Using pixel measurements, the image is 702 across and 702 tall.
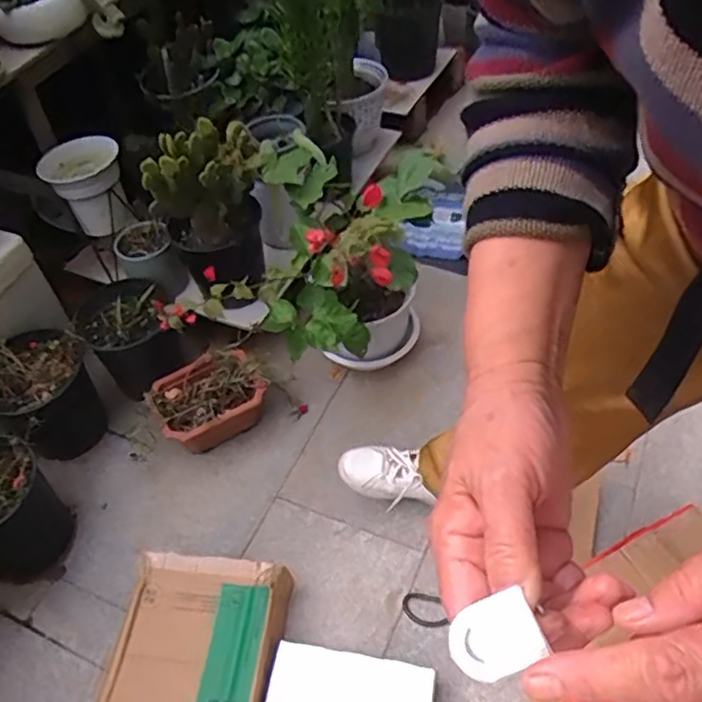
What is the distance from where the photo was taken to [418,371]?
143.9 centimetres

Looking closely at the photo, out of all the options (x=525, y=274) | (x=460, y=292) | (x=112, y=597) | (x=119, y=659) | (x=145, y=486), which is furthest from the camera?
(x=460, y=292)

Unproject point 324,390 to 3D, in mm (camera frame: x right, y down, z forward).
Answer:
(-58, 86, 1420)

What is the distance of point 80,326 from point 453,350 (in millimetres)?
777

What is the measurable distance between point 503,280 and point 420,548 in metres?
0.914

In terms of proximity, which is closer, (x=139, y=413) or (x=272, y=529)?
(x=272, y=529)

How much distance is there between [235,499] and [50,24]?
1.038 m

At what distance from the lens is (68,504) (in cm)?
128.1

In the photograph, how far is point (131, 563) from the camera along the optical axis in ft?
3.906

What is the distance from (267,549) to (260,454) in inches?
8.19

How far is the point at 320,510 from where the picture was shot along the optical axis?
48.49 inches

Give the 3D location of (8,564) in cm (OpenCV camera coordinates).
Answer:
(-63.5, 39.7, 118.3)

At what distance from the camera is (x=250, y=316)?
1.401 metres

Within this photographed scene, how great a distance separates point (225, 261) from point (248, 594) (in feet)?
2.202

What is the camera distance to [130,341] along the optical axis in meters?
1.347

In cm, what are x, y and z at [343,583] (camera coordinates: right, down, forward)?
(-1.4, 40.4, 113.0)

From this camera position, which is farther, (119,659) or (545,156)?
(119,659)

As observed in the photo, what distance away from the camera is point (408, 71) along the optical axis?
205.5cm

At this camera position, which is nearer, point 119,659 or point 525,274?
point 525,274

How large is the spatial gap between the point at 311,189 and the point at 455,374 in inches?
19.34

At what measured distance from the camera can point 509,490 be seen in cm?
27.1

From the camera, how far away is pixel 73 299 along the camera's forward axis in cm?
161.0

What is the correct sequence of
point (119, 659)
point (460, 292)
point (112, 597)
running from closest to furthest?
point (119, 659) < point (112, 597) < point (460, 292)
